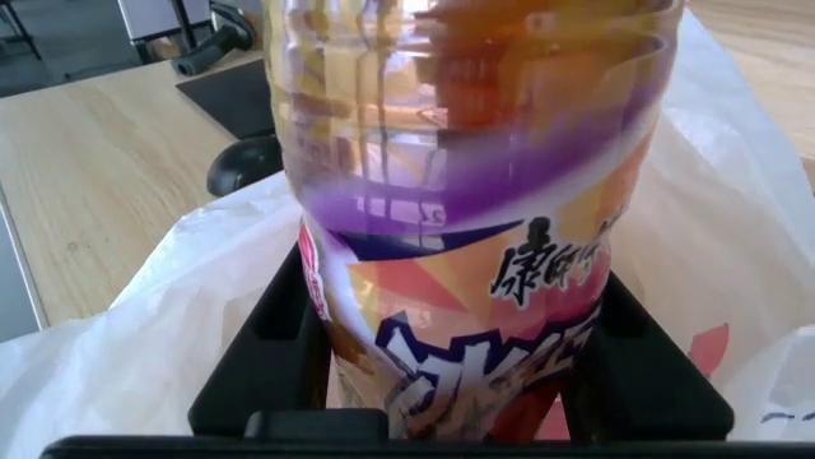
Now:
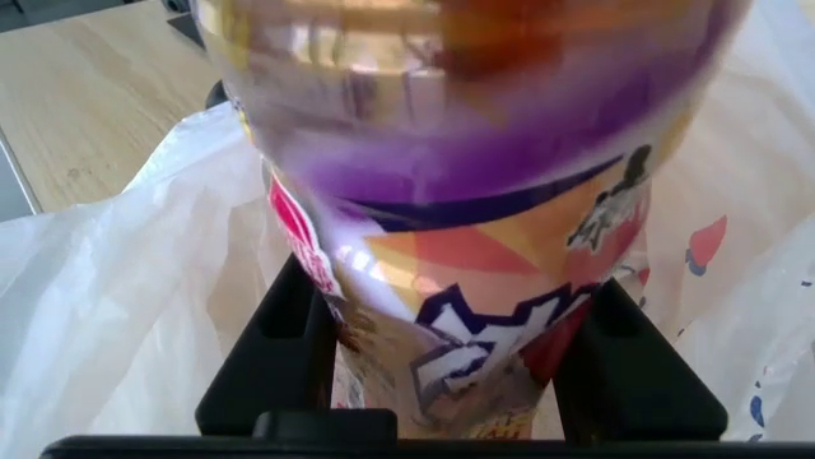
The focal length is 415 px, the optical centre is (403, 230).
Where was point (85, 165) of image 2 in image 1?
[85, 236]
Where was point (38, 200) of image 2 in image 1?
[35, 280]
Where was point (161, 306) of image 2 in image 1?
[149, 414]
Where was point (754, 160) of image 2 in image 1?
[751, 272]
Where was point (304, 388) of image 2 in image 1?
on the gripper
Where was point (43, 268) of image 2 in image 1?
[29, 385]
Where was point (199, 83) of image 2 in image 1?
[203, 150]
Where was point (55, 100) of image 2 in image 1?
[61, 165]
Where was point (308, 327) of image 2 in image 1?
on the gripper
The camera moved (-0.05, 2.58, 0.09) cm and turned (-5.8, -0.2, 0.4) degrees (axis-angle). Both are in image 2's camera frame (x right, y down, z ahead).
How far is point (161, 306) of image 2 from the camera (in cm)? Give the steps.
In image 1: (149, 414)
Lens distortion: small
Corrected for the turn = (149, 414) rotated by (5.8, 0.2, -0.4) degrees = (162, 367)
Parallax in y = 367 - 306 = 61 px
Pixels from centre = 367 - 230 = 137 px
Depth = (focal length * move down - pixels from centre * move ahead) / parallax = (415 * 2.58 - 137 * 0.09) / 61 = (1070.7 - 12.33) / 61 = 1058.37 / 61 = 17.4 cm
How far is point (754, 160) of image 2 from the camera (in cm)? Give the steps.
In image 1: (751, 272)
Lens distortion: too large to triangulate
Estimated depth ≈ 15.2 cm
